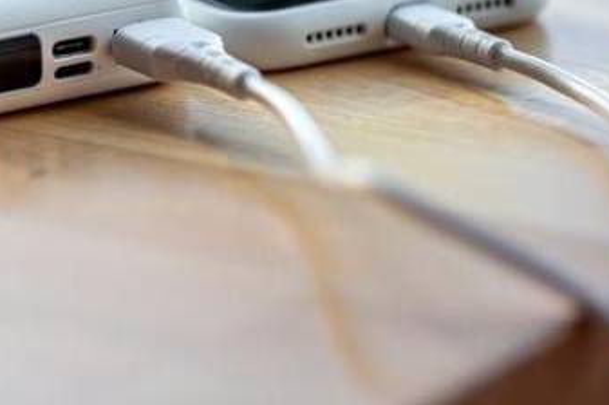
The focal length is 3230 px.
i need the depth for the white plastic casing seen at column 311, row 18
[millimeters] Roughly is fine.
653 millimeters
Please give distance of the white plastic casing seen at column 311, row 18 from the cable connector plug seen at column 181, row 55. [millimeters] Roughly is fine.
43 millimeters
What's the z-distance of the cable connector plug seen at column 181, row 55 from the camera, in millimeters? Roughly is fine.
621 millimeters
Depth to point column 318, row 49, please. [millimeters] Roughly is fine.
656 millimeters
Based on this photo, what's the distance between point column 187, row 179 and point column 33, row 132, in millimeters? Roughly is fine.
38 millimeters
